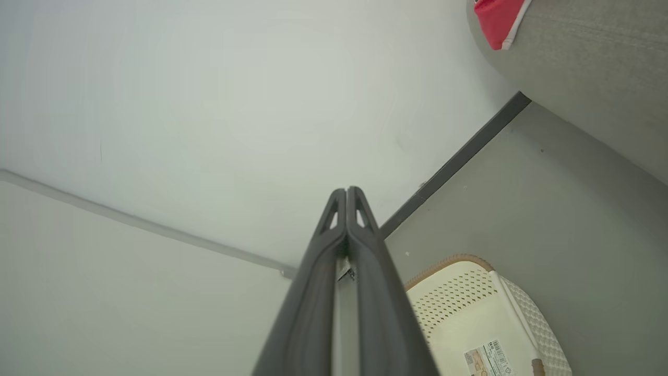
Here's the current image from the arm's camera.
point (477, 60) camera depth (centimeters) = 51.1
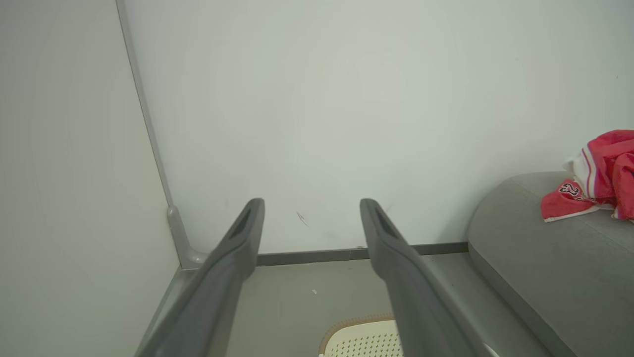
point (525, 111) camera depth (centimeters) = 61.0
